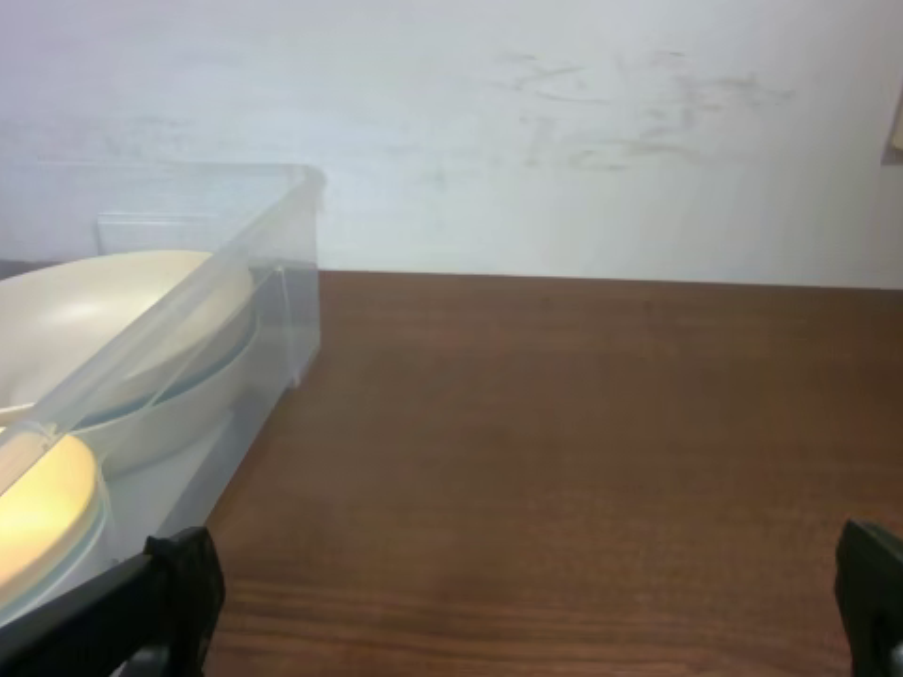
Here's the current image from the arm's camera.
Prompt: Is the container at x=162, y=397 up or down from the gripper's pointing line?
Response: Down.

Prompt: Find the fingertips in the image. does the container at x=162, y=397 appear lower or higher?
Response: Higher.

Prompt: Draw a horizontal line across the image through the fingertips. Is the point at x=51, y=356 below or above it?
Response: Above.

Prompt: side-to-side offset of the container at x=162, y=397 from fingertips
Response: 0.172 meters left.

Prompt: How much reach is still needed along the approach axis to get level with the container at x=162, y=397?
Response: ~0.184 meters.

